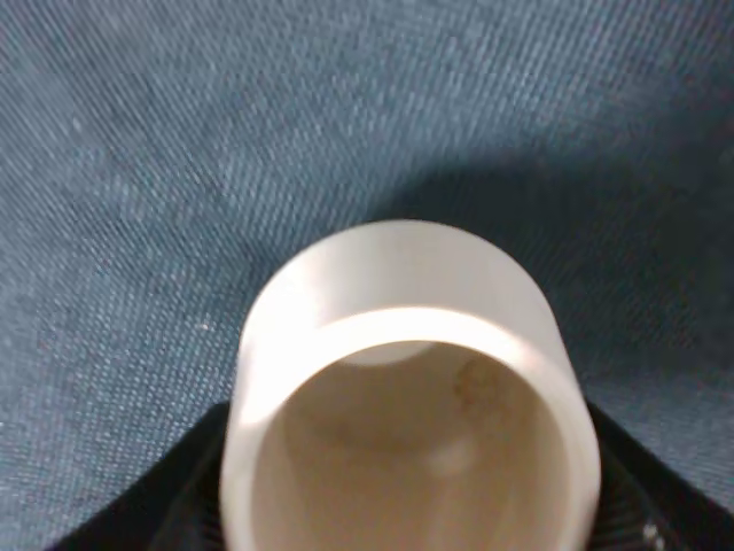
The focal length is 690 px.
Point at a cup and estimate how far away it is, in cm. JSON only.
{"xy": [408, 416], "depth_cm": 12.6}
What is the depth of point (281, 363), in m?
0.081
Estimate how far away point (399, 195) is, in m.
0.144
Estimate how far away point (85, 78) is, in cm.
13.2
